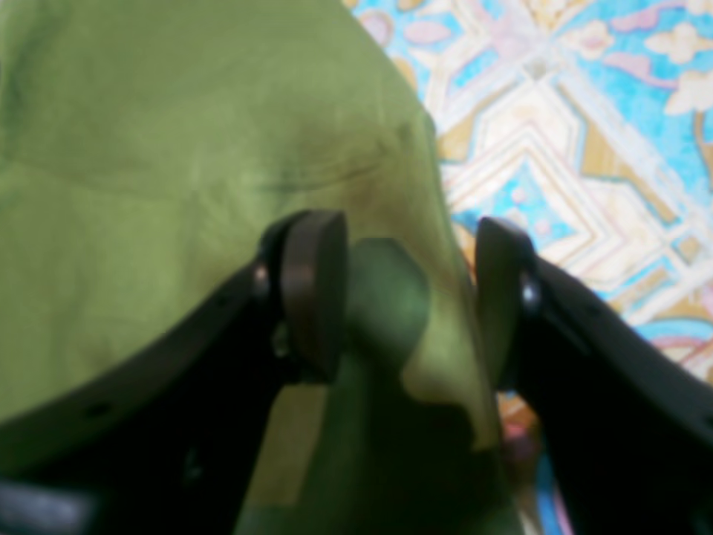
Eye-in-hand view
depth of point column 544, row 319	0.075 meters
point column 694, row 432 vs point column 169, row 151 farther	point column 169, row 151
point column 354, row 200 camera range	0.127 meters
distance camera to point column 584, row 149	0.123 meters
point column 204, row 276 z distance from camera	0.135 meters
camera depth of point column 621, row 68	0.123 meters
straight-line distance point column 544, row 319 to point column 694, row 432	0.031 meters
